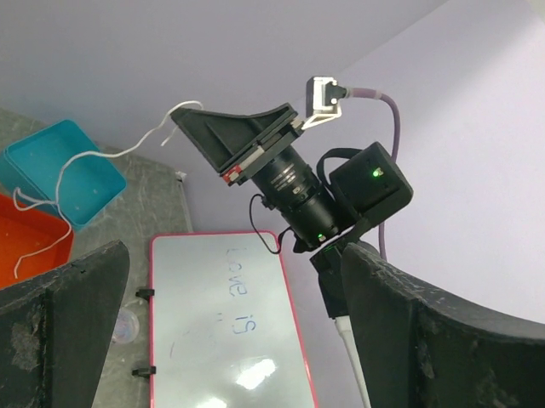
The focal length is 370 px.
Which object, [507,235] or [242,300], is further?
[242,300]

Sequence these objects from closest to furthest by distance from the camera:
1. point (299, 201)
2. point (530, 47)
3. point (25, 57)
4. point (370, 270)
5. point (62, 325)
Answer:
1. point (62, 325)
2. point (370, 270)
3. point (299, 201)
4. point (25, 57)
5. point (530, 47)

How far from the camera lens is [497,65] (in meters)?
0.714

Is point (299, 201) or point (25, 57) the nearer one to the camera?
point (299, 201)

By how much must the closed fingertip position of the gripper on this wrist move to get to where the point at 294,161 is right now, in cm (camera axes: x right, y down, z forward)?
(3.8, -6.2, 23.1)

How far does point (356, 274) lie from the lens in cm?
13.2

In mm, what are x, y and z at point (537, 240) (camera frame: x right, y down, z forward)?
(441, 62, 635)

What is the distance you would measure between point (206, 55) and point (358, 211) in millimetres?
517

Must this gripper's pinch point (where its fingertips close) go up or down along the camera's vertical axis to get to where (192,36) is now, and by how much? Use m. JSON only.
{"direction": "up", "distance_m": 0.332}

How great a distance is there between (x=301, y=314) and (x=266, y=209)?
10.57 inches

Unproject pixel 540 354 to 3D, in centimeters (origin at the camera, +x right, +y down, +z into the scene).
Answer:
(3.6, 2.0, 5.1)

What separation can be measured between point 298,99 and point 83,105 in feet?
1.673

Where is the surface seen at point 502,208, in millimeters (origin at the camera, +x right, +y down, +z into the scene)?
(405, 8, 670)

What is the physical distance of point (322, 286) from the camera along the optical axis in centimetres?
37.7

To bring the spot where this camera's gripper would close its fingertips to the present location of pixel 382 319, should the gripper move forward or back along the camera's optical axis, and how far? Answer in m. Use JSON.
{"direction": "back", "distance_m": 0.043}

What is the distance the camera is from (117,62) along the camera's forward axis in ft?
2.210

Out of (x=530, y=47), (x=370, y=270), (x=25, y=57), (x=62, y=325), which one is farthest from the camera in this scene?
(x=530, y=47)

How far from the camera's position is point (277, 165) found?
0.373 m

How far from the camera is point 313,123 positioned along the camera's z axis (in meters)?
0.382

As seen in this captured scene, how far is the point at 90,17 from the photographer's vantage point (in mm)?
580

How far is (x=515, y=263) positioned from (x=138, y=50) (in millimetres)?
766

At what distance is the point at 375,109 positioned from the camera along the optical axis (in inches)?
32.58

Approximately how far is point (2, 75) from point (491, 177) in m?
0.892

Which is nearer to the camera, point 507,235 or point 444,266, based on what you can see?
point 507,235

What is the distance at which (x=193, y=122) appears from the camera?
0.372 metres

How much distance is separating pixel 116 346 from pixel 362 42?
815mm

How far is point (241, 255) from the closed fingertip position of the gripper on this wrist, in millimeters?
708
